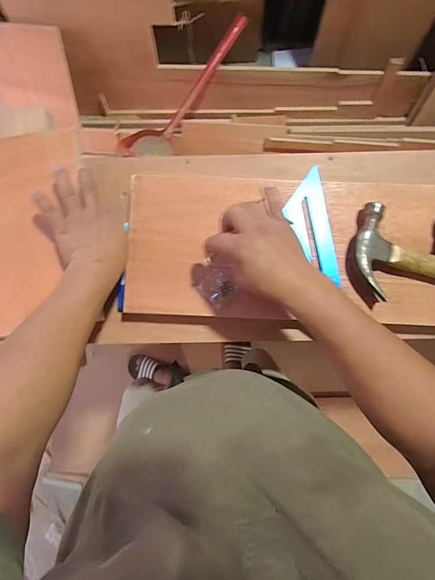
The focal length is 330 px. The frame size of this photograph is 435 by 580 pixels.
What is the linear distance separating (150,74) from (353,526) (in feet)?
5.25

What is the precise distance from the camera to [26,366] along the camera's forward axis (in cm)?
29.1

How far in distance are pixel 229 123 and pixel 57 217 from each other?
119.7cm

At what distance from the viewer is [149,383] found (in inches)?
33.67

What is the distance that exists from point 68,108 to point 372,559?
1595 mm

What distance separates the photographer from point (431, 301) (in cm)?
47.5

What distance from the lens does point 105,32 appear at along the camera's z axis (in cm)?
124.3

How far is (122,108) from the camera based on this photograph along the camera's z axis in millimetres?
1493

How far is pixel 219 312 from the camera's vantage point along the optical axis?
47.7 centimetres

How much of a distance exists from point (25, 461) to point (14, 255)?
31.5 centimetres

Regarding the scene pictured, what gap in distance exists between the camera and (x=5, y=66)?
1.21m

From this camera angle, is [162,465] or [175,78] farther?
[175,78]

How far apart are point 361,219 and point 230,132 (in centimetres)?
108.7

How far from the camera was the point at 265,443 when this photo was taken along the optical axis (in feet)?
0.85

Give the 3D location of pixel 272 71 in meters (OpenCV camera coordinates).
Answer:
(0.228, -0.905, 1.367)

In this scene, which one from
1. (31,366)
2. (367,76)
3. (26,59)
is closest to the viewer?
(31,366)

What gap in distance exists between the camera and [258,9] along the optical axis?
129.1cm

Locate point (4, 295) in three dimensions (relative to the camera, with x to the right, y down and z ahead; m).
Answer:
(-0.306, 0.008, 0.473)

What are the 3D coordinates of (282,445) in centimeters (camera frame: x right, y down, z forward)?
(5.0, 12.1, 25.6)

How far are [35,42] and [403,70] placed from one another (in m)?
1.38

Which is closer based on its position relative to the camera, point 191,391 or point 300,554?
point 300,554

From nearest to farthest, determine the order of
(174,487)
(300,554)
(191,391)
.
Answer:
(300,554) < (174,487) < (191,391)

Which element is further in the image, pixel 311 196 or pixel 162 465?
pixel 311 196
